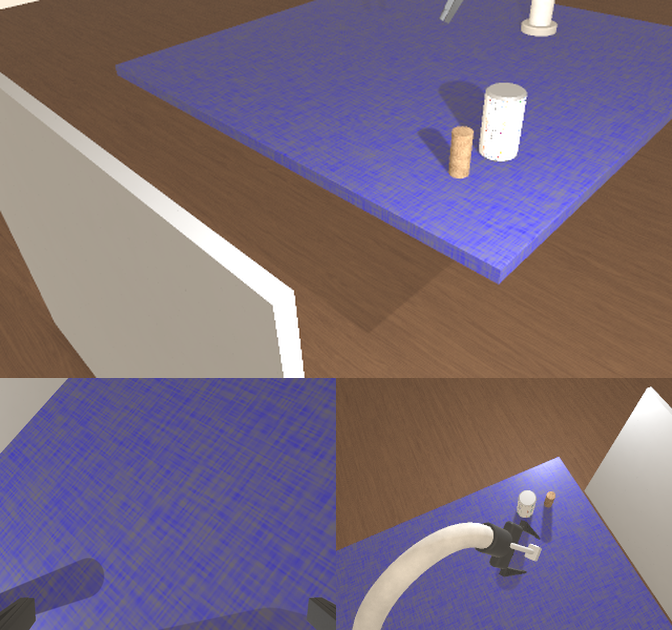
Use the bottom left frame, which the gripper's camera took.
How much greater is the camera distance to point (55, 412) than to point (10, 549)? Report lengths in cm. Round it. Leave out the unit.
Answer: 6
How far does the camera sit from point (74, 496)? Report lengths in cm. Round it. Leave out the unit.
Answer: 33
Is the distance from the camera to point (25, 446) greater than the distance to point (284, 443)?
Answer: Yep
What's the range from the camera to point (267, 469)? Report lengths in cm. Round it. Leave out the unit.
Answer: 30
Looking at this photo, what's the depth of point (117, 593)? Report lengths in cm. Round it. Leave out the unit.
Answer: 29
